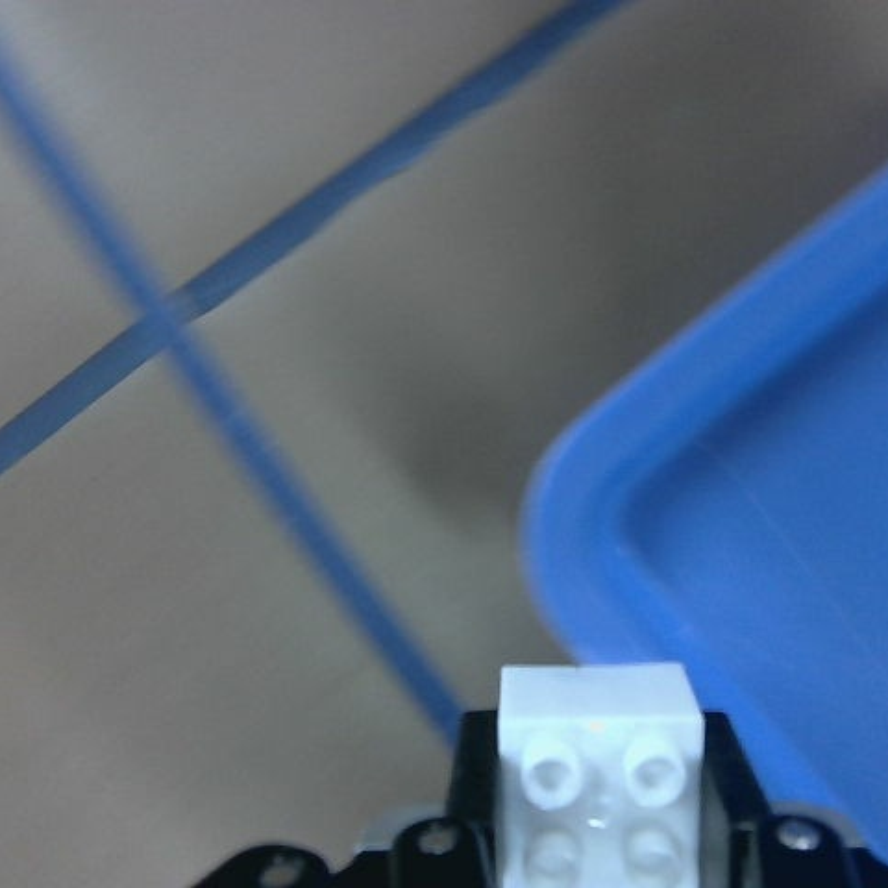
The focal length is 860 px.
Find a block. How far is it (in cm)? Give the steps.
Position in the image: (598, 740)
Endpoints: (502, 776), (700, 776)
Size in the image = 700 - 502 = 198 px
True size ~ 3.1 cm
Depth = focal length * true size / size in the image = 860 * 3.1 / 198 = 13.5 cm
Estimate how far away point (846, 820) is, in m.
0.243
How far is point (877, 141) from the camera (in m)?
0.230
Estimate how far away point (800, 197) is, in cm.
23.0
